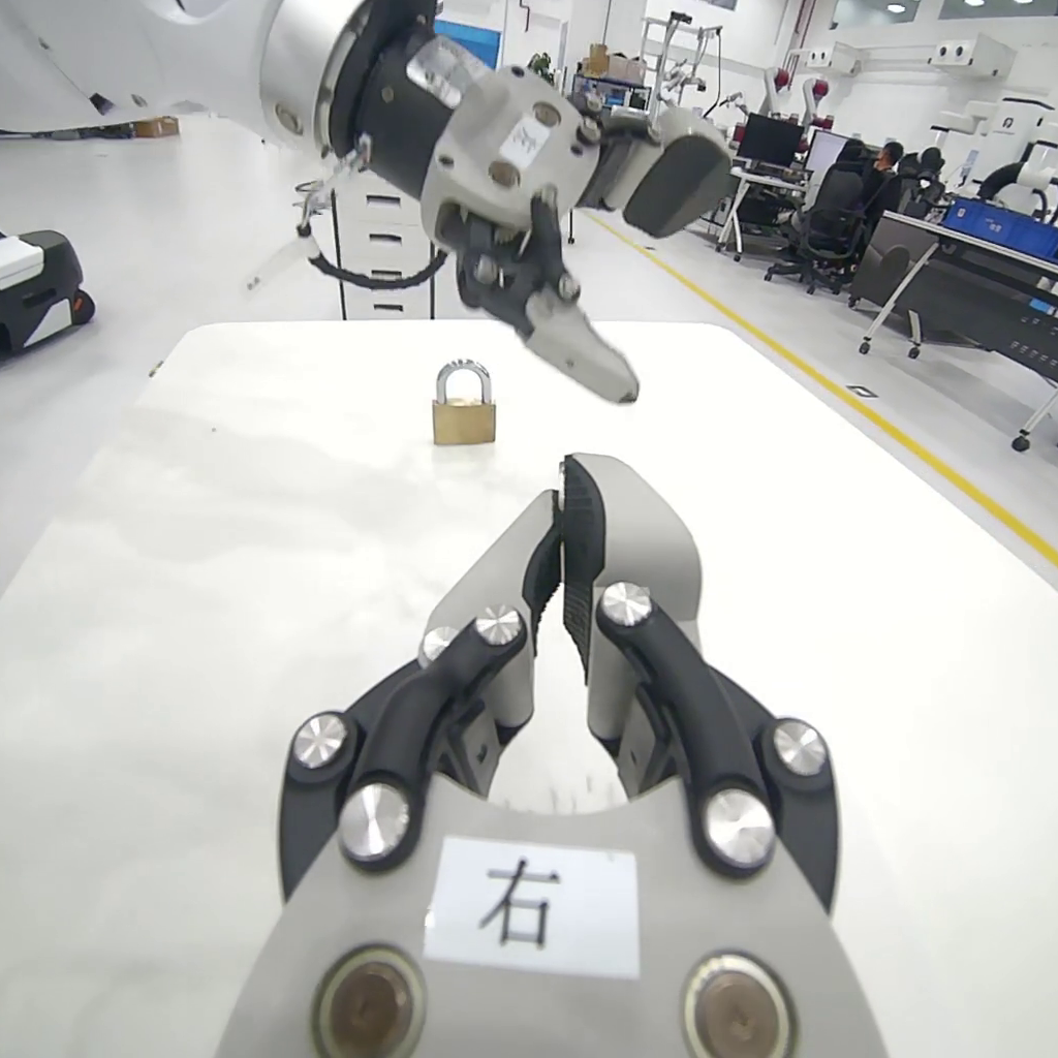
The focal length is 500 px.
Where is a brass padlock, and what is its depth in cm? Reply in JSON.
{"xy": [458, 419], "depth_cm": 35.0}
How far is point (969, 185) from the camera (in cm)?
298.0
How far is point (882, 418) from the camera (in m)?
2.132
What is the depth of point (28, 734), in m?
0.173
